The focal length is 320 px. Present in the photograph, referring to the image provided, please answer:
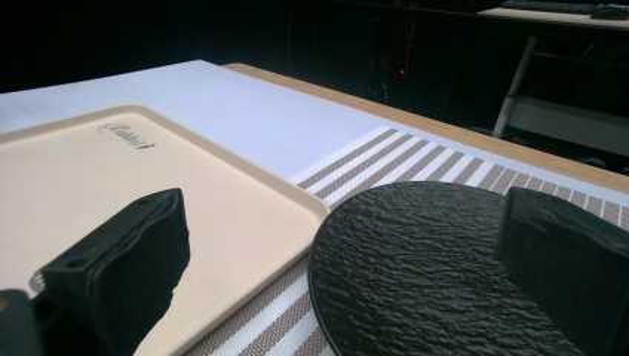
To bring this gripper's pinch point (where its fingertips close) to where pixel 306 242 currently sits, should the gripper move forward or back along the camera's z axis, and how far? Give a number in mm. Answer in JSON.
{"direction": "forward", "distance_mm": 123}

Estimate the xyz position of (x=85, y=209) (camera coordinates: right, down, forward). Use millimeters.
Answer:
(-196, 28, 275)

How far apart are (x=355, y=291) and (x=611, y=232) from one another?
0.506 ft

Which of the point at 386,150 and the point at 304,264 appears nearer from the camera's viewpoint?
the point at 304,264

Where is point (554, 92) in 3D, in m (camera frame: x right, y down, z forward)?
(1.076, -0.382, 1.434)

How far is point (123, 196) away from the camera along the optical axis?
29.3 centimetres

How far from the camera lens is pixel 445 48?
5.278ft

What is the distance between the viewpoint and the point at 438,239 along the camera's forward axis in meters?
0.247

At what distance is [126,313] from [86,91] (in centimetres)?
59.7

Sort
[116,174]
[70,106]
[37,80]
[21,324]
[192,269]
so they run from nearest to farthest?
1. [21,324]
2. [192,269]
3. [116,174]
4. [70,106]
5. [37,80]

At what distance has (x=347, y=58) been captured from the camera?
5.544 feet

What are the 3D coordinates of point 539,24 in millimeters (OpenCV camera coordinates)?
(640, -436, 908)

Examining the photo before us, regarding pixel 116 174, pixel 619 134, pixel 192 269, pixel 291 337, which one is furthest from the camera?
pixel 619 134

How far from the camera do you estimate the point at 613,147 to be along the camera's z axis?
1235 millimetres

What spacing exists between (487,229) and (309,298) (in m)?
0.151

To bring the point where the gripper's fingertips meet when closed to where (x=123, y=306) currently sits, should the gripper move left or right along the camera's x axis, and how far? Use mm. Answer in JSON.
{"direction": "left", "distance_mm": 47}

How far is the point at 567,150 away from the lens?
139.9 cm

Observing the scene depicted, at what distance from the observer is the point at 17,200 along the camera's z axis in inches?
11.06

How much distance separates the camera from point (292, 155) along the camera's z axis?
0.373 metres

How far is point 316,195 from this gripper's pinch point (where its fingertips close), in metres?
0.195

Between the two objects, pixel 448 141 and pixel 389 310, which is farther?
pixel 448 141

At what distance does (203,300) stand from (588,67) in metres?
1.732

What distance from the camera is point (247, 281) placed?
0.721 ft

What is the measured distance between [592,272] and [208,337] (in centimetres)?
18.7

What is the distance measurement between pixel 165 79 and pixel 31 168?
0.317m

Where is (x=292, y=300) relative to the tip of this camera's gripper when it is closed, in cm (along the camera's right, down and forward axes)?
(-2.3, 7.4, 9.9)

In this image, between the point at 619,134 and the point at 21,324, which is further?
the point at 619,134
